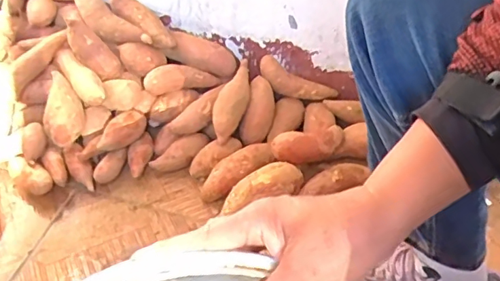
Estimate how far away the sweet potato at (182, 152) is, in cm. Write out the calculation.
Opposite edges: (159, 171), (203, 133)
Real size ≈ 9.8 cm
Size in the image = √((203 - 159)² + (171 - 133)²) = 58 px
Focal length ≈ 490 px
Distance = focal length × real size / size in the image = 490 × 9.8 / 58 = 82.8 cm
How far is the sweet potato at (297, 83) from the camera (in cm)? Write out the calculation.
Opposite edges: (262, 57), (336, 97)
Real size ≈ 15.2 cm
Size in the image = √((336 - 262)² + (97 - 57)²) = 84 px
Distance = focal length × real size / size in the image = 490 × 15.2 / 84 = 88.7 cm
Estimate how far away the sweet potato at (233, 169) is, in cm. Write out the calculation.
Opposite edges: (201, 194), (269, 144)
Real size ≈ 13.7 cm
Size in the image = √((269 - 201)² + (194 - 144)²) = 84 px
Distance = focal length × real size / size in the image = 490 × 13.7 / 84 = 79.9 cm
